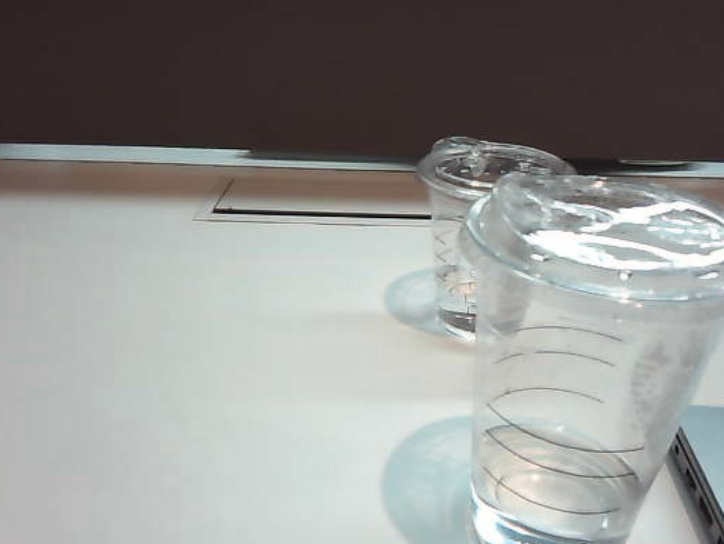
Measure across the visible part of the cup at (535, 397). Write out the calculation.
True size ~ 15.0 cm
Opposite edges: (472, 515), (650, 186)
Apparent size = sqrt((650 - 472)**2 + (515 - 186)**2) = 374 px
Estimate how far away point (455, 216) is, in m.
0.36
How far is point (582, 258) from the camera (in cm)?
17.9
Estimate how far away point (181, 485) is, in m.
0.30
